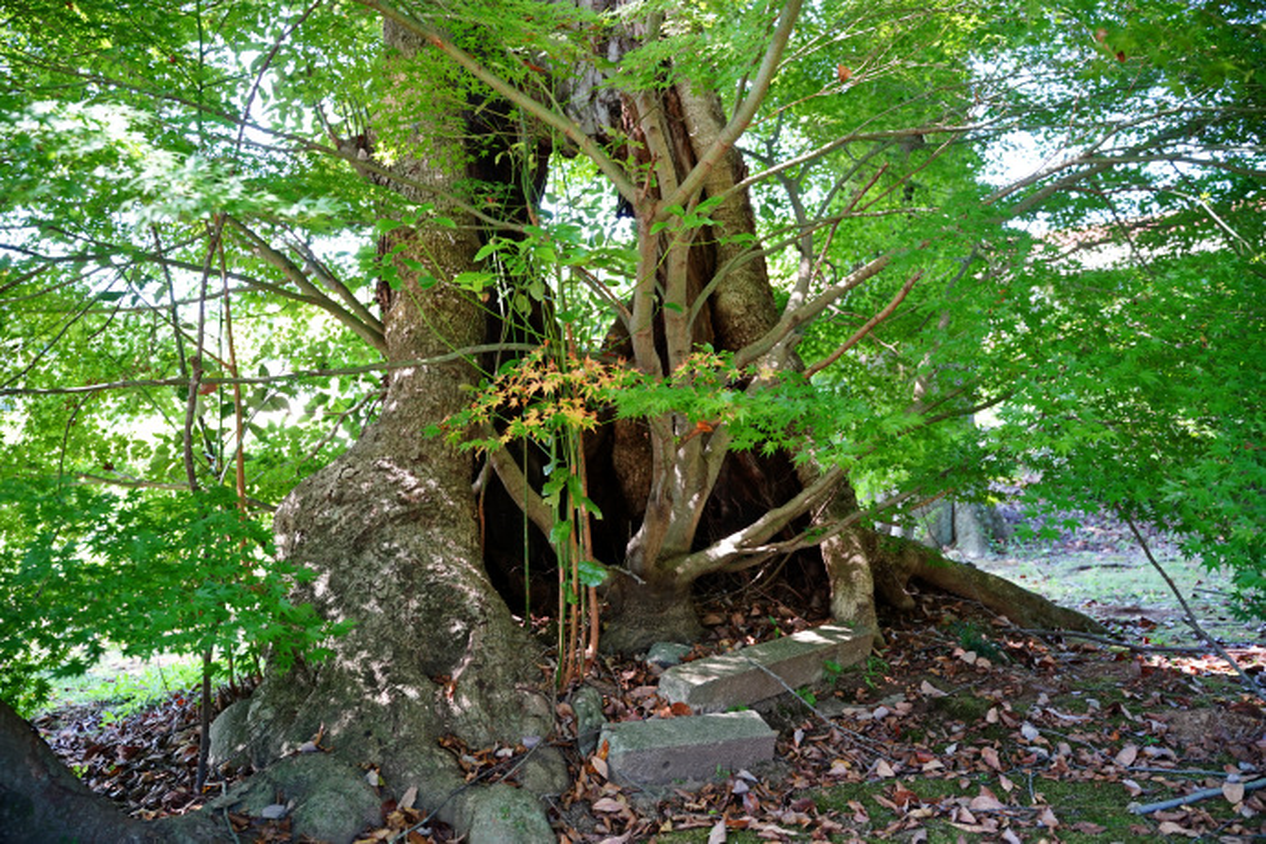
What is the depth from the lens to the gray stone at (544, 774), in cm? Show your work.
Edge pixels: (517, 776), (569, 776)
True size across the view ≈ 23.3 cm
Size in pixels = 569 − 517 = 52 px
Focal length ≈ 830 px
Depth = focal length × true size ÷ size in pixels = 830 × 23.3 ÷ 52 = 371.9 cm
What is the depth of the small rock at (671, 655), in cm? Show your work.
Edge pixels: (649, 649), (689, 654)
True size across the view ≈ 23.1 cm
Size in pixels = √((689 − 649)² + (654 − 649)²) = 40 px
Depth = focal length × true size ÷ size in pixels = 830 × 23.1 ÷ 40 = 479.3 cm
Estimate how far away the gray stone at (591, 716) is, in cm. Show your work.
Edge pixels: (584, 685), (594, 750)
True size across the view ≈ 31.7 cm
Size in pixels = √((594 − 584)² + (750 − 685)²) = 66 px
Depth = focal length × true size ÷ size in pixels = 830 × 31.7 ÷ 66 = 398.7 cm
